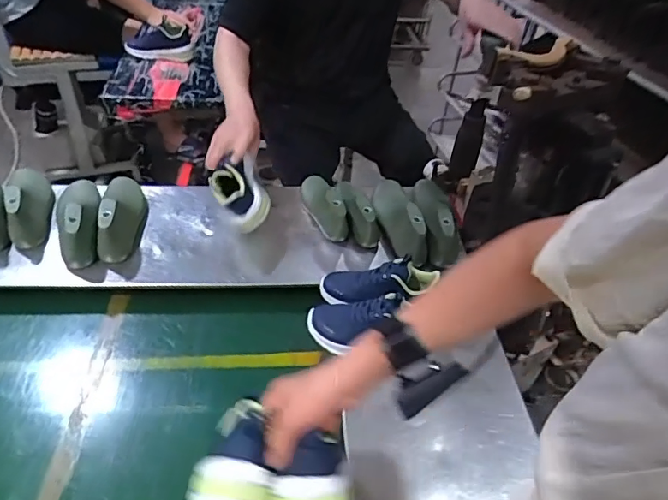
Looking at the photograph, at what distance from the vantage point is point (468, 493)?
0.612 meters

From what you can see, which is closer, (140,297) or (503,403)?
(503,403)

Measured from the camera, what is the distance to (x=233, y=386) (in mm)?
750

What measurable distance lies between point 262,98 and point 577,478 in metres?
1.166

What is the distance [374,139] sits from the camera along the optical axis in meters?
1.272

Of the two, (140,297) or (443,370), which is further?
(140,297)

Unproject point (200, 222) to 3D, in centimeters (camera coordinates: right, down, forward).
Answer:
(-25.6, -5.4, 95.3)

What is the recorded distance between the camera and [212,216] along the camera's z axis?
967 mm

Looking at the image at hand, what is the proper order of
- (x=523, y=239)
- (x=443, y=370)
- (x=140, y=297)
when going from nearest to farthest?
(x=523, y=239)
(x=443, y=370)
(x=140, y=297)

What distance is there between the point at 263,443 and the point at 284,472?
0.033 m

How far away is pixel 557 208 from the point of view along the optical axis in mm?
920

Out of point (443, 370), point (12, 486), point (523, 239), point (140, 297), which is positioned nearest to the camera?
point (523, 239)

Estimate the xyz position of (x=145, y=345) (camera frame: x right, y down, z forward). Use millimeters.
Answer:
(-303, 153, 793)

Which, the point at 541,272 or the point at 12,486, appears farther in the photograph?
the point at 12,486

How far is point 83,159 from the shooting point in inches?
75.04

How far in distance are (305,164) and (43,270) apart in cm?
80.5

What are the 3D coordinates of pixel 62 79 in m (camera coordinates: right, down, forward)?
(-0.948, -0.596, 1.724)

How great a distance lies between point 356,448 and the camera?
64.7cm

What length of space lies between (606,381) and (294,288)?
2.025 feet

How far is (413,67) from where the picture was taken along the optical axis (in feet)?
8.573

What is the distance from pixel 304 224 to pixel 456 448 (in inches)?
19.67

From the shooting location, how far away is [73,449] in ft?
2.164

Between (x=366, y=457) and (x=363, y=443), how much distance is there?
0.018 meters
